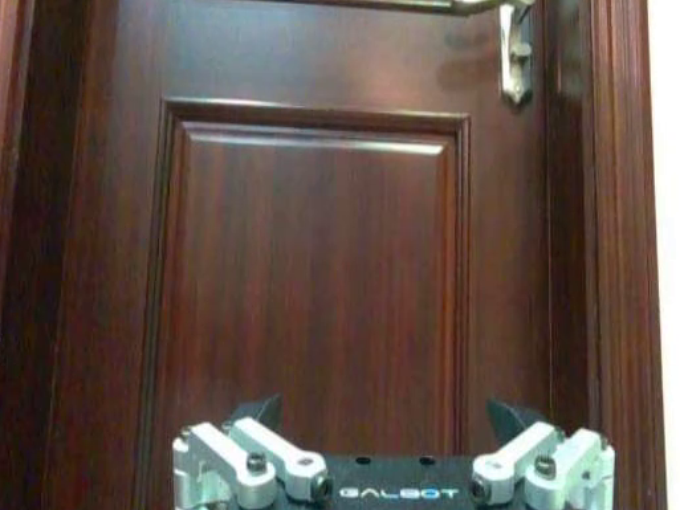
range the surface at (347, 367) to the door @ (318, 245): 13.4 cm
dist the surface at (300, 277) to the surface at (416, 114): 24.5 cm
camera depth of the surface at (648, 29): 53.0 cm
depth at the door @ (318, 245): 61.2 cm
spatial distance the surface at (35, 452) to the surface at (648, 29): 88.0 cm
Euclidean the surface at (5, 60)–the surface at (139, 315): 27.5 cm
